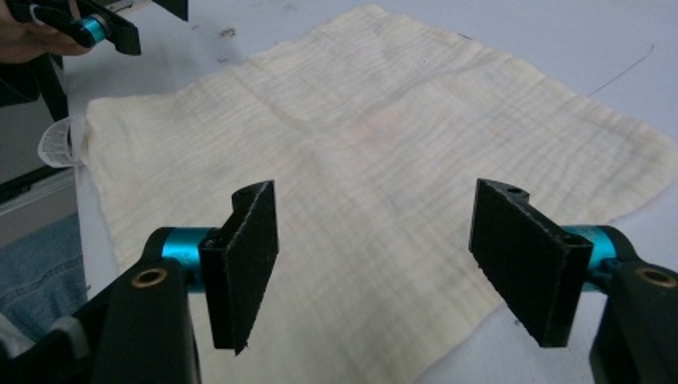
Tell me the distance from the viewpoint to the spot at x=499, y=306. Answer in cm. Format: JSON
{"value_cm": 15.2}
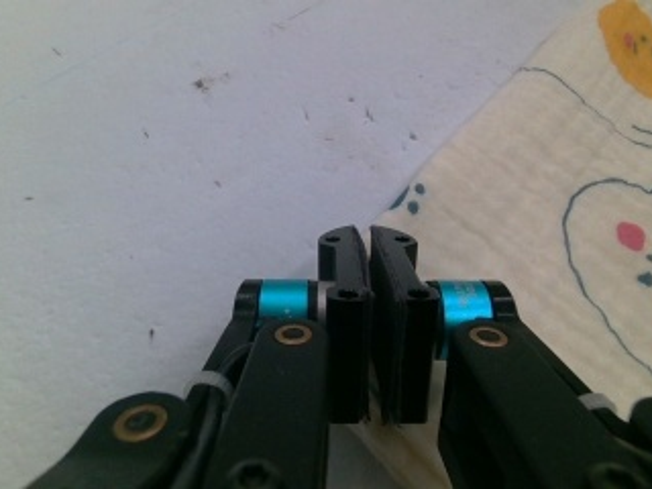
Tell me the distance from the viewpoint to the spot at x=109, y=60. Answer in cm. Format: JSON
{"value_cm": 15.9}
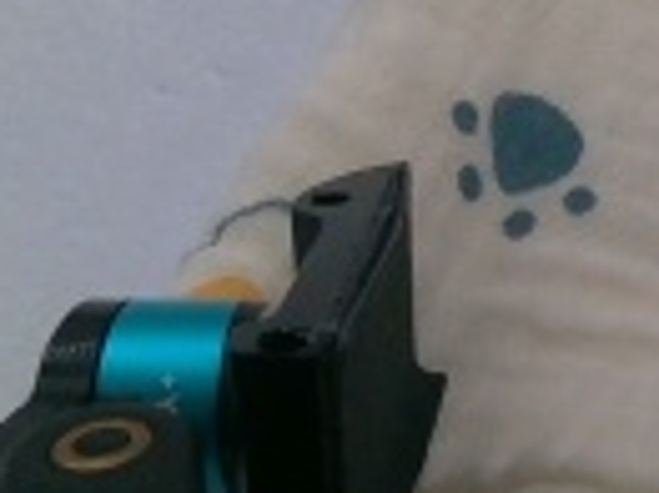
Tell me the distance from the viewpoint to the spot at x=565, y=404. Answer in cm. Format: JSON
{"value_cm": 9.1}
